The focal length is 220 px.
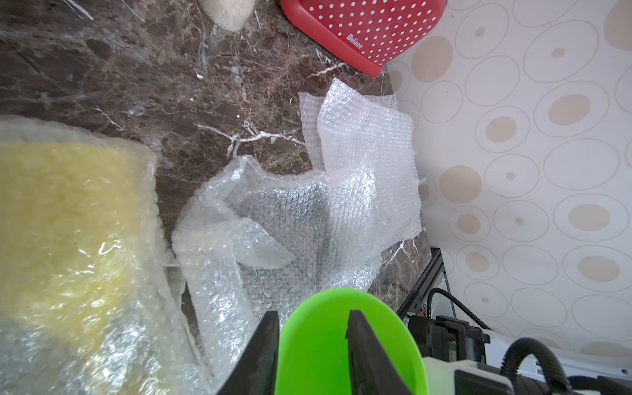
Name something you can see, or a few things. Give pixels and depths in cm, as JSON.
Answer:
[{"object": "bubble-wrapped yellow goblet", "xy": [68, 222], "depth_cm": 11.6}]

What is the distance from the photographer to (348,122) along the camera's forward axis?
0.424 meters

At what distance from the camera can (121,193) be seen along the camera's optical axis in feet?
0.447

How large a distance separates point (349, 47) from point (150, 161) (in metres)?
0.404

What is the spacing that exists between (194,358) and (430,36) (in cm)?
78.8

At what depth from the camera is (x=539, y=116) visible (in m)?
0.497

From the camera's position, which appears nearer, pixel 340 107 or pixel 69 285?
pixel 69 285

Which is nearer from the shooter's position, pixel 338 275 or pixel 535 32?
pixel 338 275

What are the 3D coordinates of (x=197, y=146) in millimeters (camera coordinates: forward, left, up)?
(248, 130, 53)

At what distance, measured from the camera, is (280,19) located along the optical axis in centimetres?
36.4

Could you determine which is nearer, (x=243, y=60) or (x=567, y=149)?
(x=243, y=60)

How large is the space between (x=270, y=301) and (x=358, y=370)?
0.230 m

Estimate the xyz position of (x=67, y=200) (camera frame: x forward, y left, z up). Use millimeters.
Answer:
(117, 130, -2)

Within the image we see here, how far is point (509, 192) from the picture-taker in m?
0.565

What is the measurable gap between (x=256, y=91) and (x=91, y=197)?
24.0 cm

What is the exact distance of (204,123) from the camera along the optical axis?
0.257 m

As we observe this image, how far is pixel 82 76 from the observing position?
0.626 ft

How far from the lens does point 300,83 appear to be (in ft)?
1.233
